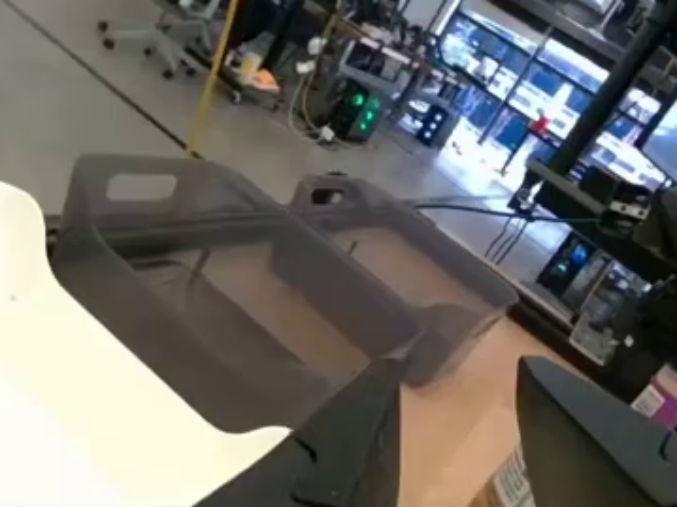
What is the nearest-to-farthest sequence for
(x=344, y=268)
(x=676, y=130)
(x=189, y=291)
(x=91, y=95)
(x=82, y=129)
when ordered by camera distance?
(x=189, y=291)
(x=344, y=268)
(x=676, y=130)
(x=82, y=129)
(x=91, y=95)

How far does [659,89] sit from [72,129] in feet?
7.58

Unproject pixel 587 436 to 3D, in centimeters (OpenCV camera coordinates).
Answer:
(3.0, 2.2, 7.1)

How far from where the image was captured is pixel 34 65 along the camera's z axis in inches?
119.44

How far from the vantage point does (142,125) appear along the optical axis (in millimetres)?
3077

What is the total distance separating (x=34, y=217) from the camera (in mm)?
281

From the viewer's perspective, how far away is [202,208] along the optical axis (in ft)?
1.48

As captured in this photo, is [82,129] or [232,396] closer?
[232,396]

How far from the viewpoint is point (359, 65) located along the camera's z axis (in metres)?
4.49

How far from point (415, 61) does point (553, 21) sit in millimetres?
1062

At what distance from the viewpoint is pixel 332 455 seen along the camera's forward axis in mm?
69

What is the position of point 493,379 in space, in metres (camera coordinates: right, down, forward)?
(0.144, 0.117, 0.553)

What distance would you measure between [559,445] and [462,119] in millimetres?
4703

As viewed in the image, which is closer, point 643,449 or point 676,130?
point 643,449

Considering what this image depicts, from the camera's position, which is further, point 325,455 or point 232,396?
point 232,396

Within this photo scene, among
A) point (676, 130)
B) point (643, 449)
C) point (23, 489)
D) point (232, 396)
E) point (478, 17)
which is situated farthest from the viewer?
point (478, 17)

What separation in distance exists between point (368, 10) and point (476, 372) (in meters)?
4.39

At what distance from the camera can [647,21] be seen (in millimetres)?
1044

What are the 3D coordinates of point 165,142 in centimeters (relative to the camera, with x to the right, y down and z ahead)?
(-82.0, -53.0, 302.7)

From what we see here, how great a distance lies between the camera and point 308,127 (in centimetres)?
457.2

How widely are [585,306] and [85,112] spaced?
2596 millimetres

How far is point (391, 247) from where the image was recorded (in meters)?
0.61

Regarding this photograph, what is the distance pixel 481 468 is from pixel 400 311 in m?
0.13
